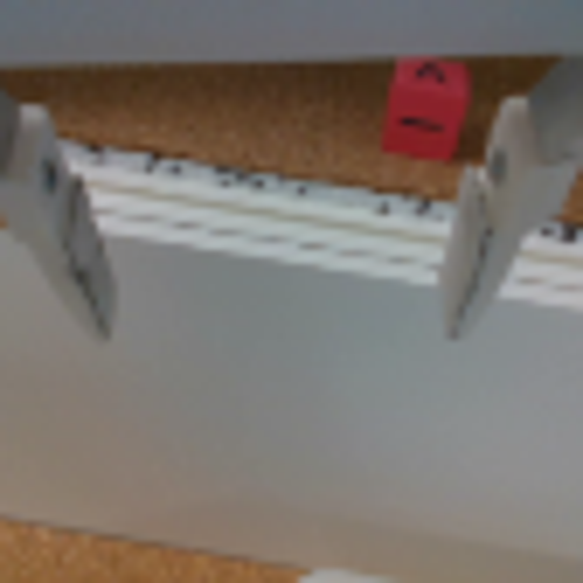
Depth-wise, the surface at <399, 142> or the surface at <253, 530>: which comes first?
surface at <399, 142>
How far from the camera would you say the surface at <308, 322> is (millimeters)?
326
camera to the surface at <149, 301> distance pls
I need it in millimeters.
330
